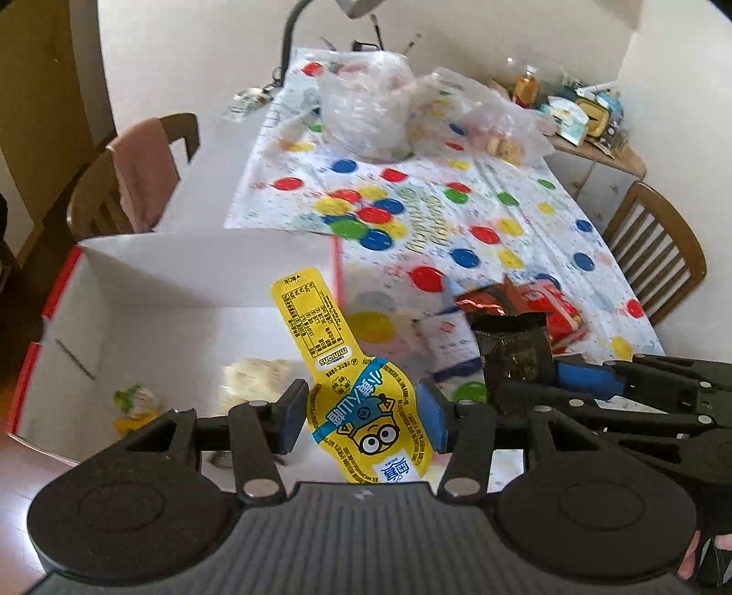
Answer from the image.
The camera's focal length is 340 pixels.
Let me know the depth of the surface at (553, 222). Answer in m. -> About 0.531m.
distance camera the surface at (166, 397)
Answer in m. -> It's about 0.274m away.
In this picture, how far from the camera is the surface at (471, 304) in m? -> 0.340m, roughly.
